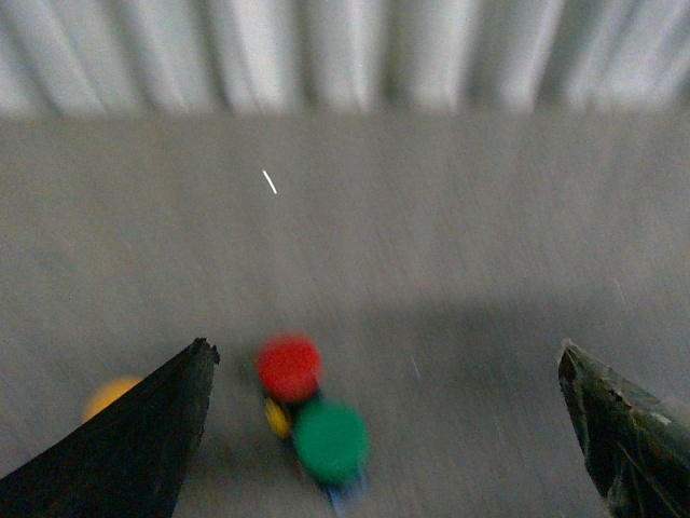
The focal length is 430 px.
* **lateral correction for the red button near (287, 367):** left
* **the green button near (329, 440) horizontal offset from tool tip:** left 1.6cm
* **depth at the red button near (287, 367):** 25.2cm
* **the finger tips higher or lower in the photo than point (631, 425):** higher
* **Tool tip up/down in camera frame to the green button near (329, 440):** down
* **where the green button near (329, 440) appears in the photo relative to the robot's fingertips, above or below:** below
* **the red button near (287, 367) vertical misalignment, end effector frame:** down 10.8cm
